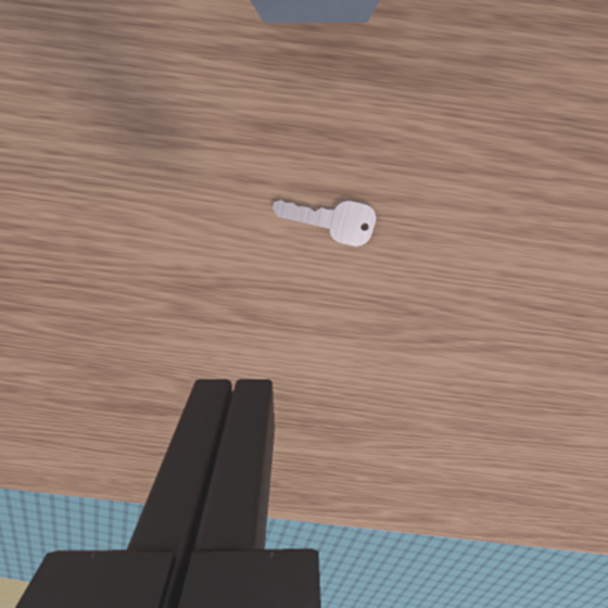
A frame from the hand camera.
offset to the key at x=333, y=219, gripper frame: 3.4 cm to the right, 3.5 cm up, 8.2 cm forward
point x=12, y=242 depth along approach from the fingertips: 9.1 cm
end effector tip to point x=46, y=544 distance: 32.3 cm
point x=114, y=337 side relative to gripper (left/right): Left
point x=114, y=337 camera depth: 20.2 cm
